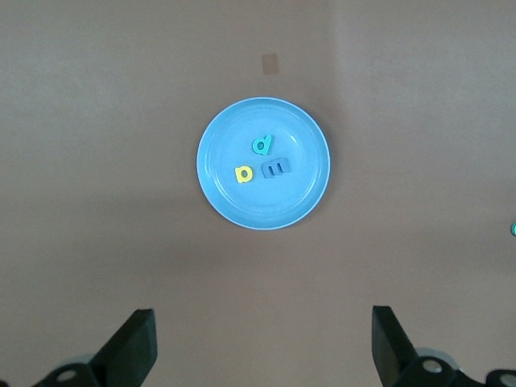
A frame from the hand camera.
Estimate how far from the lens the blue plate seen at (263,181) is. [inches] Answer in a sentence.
The depth of the blue plate seen at (263,181) is 22.2 inches.
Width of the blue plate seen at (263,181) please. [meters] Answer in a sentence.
The blue plate seen at (263,181) is roughly 0.198 meters across.
